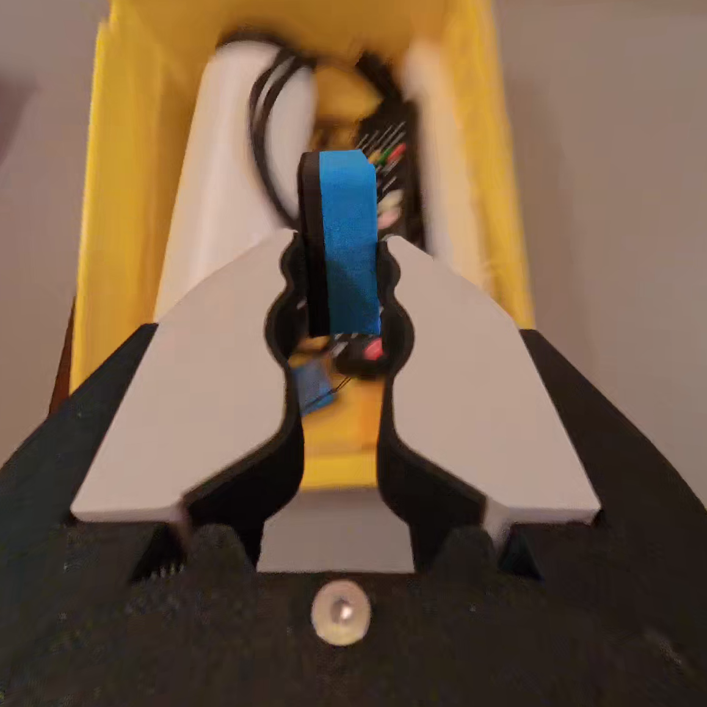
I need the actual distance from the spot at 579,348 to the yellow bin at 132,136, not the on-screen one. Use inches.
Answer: 11.9
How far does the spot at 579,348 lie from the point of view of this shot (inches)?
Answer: 12.2
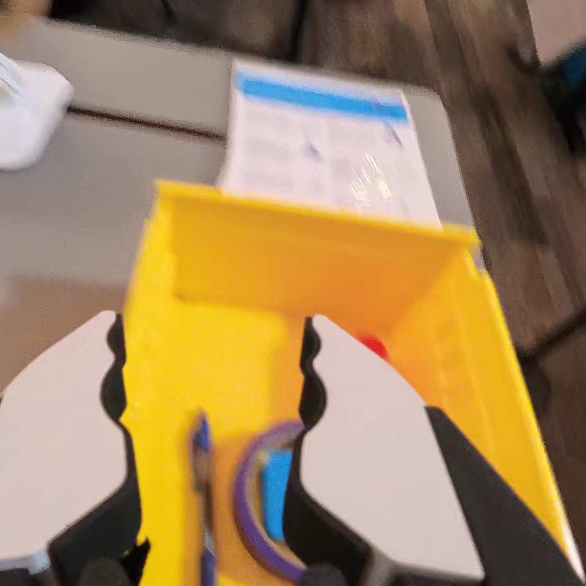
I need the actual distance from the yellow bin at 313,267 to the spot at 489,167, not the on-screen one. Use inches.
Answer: 72.1
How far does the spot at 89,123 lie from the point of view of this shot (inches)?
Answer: 17.8
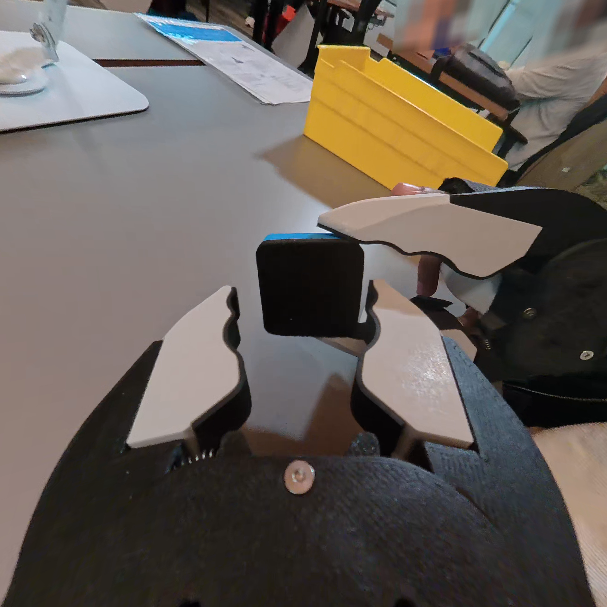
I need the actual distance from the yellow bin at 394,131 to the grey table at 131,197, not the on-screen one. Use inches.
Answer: 12.8
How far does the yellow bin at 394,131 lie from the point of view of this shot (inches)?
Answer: 13.4
